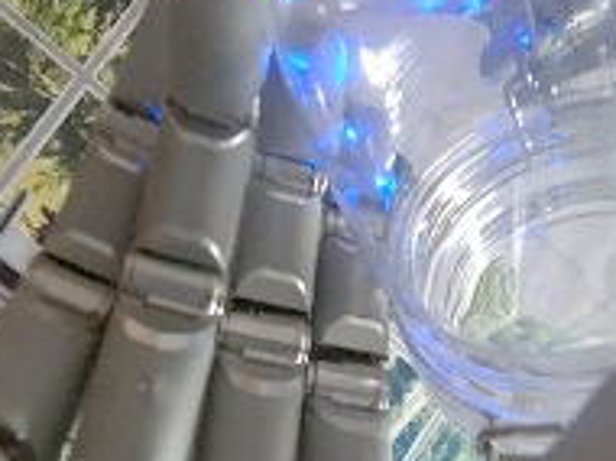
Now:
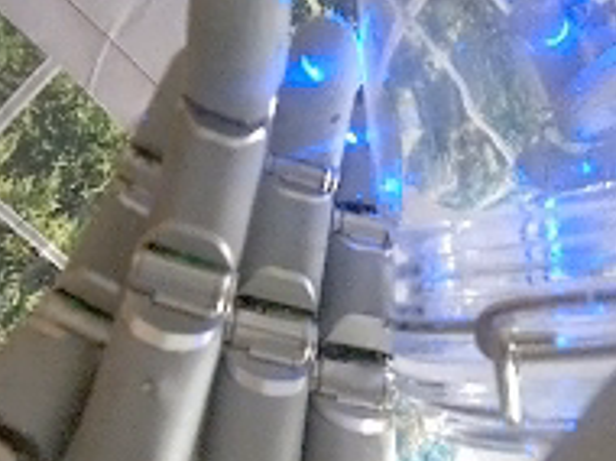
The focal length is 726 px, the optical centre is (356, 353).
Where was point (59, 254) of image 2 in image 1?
hidden
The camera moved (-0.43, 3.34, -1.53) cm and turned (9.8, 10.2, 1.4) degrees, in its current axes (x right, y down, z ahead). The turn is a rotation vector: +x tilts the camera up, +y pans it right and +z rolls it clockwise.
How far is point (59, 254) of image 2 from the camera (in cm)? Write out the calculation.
Same point in image 1: hidden, so can't triangulate
Estimated depth ~ 59.0 cm
